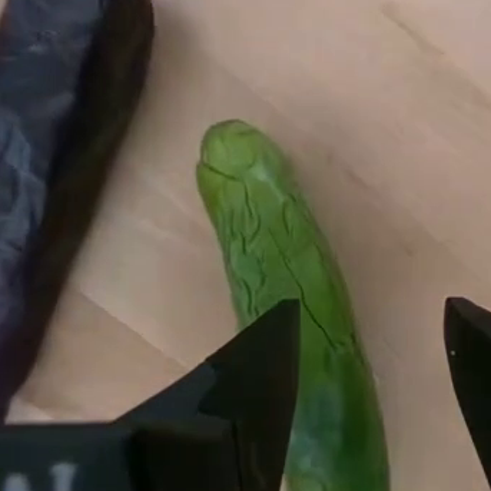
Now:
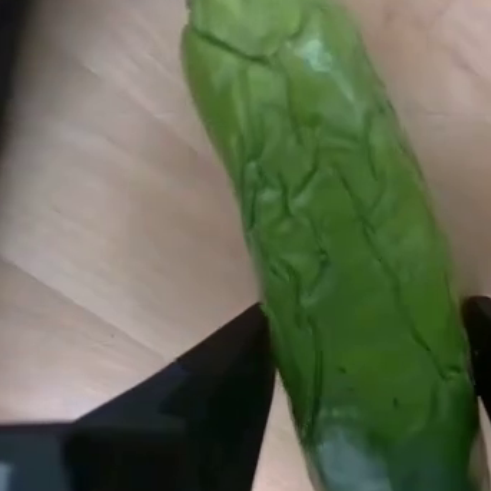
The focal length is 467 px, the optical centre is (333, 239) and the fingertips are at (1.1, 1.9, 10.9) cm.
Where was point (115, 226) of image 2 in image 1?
[153, 273]
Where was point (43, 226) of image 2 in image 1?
[109, 273]
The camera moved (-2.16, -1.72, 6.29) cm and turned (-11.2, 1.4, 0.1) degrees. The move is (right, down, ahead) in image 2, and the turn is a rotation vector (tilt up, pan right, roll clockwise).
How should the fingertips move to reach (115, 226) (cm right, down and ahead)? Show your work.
In image 1: (153, 273)
Lens distortion: small
Without the rotation = (153, 273) rotated by (11.2, -1.4, -0.1) degrees = (139, 182)
Parallax in y = 182 - 226 = -44 px
Pixels from centre = 182 - 239 = -57 px
Depth = (focal length * move down - pixels from centre * move ahead) / parallax = (467 * (-1.72) - (-57) * 6.29) / (-44) = (-803.24 - (-358.53)) / (-44) = -444.71 / (-44) = 10.1 cm
Right of the camera = (x - centre x) * depth / focal length = (115 - 333) * 10.1 / 467 = -4.7 cm
Down from the camera = (y - centre y) * depth / focal length = (226 - 239) * 10.1 / 467 = -0.3 cm
Offset = (right, down, depth) - fingertips = (-4.7, -0.3, 10.1) - (1.1, 1.9, 10.9) = (-5.8, -2.2, -0.8) cm
Would the fingertips close on that exact spot? no
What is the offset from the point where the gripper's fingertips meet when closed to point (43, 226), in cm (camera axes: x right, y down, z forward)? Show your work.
In image 1: (109, 273)
Lens distortion: small
Without the rotation = (109, 273) rotated by (11.2, -1.4, -0.1) degrees = (94, 182)
Parallax in x = 94 - 43 = 51 px
Pixels from centre = 94 - 333 = -239 px
Depth = (focal length * move right - pixels from centre * move ahead) / parallax = (467 * (-2.16) - (-239) * 6.29) / 51 = (-1008.72 - (-1503.31)) / 51 = 494.59 / 51 = 9.7 cm
Right of the camera = (x - centre x) * depth / focal length = (43 - 333) * 9.7 / 467 = -6.0 cm
Down from the camera = (y - centre y) * depth / focal length = (226 - 239) * 9.7 / 467 = -0.3 cm
Offset = (right, down, depth) - fingertips = (-6.0, -0.3, 9.7) - (1.1, 1.9, 10.9) = (-7.1, -2.2, -1.2) cm
Would the fingertips close on that exact spot? no
